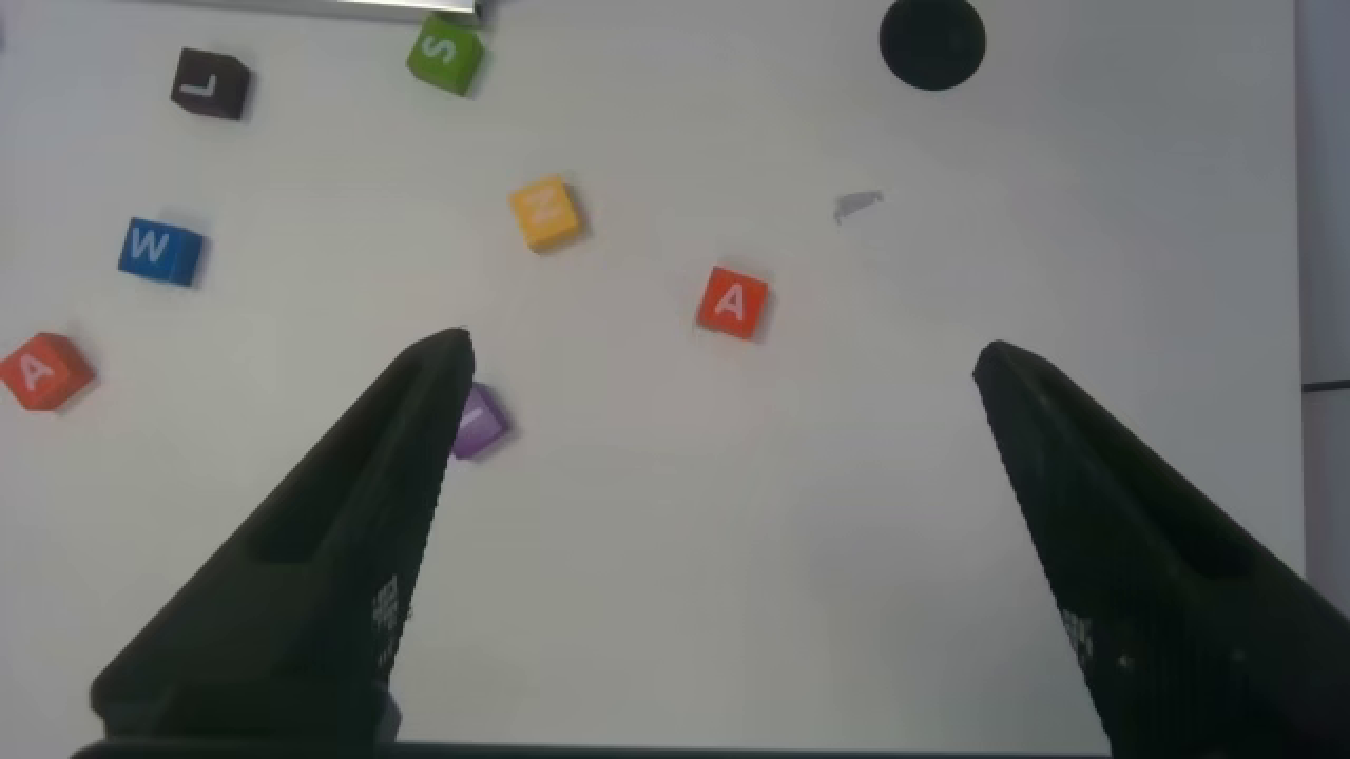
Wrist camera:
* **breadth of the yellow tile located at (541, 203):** 3 cm
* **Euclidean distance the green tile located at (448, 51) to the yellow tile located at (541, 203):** 10 cm
